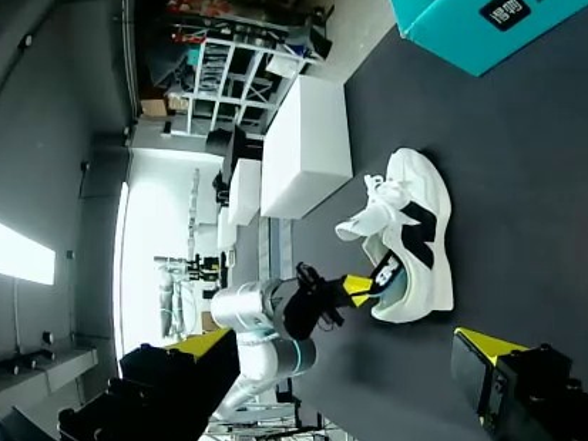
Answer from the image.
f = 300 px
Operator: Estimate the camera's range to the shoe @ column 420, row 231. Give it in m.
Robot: 0.41
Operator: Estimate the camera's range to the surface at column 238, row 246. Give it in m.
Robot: 2.44
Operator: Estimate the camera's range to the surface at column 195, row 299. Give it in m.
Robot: 4.28
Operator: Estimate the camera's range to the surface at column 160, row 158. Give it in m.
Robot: 4.75
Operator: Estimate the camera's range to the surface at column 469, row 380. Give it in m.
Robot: 0.08
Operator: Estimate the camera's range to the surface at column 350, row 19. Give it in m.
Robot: 2.52
